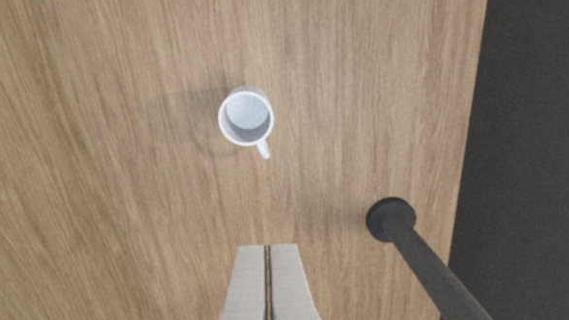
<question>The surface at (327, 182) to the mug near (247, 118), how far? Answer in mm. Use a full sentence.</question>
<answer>The real-world distance between the surface at (327, 182) and the mug near (247, 118) is approximately 180 mm.</answer>
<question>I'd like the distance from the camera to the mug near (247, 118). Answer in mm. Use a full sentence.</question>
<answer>Measured from the camera, the mug near (247, 118) is 455 mm away.</answer>
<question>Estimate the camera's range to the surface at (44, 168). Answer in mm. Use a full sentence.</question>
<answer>The surface at (44, 168) appears at a camera distance of 1222 mm.</answer>
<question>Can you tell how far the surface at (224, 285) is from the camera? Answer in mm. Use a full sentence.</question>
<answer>Along the camera's viewing axis, the surface at (224, 285) is 570 mm out.</answer>
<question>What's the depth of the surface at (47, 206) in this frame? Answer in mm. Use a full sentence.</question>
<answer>Looking through the camera, the surface at (47, 206) is about 1283 mm away.</answer>
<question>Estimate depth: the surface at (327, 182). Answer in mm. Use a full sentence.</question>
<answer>The camera depth at the surface at (327, 182) is 512 mm.</answer>
